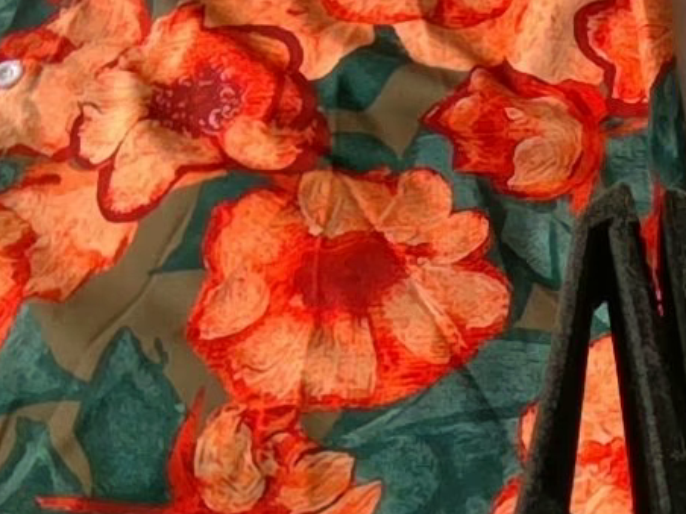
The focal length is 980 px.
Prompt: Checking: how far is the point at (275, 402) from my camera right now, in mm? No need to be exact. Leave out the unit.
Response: 320

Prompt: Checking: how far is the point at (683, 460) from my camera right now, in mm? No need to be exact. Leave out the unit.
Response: 84

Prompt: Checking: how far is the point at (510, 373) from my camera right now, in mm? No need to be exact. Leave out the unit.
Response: 306

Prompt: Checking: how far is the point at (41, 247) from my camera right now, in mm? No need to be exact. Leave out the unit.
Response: 375

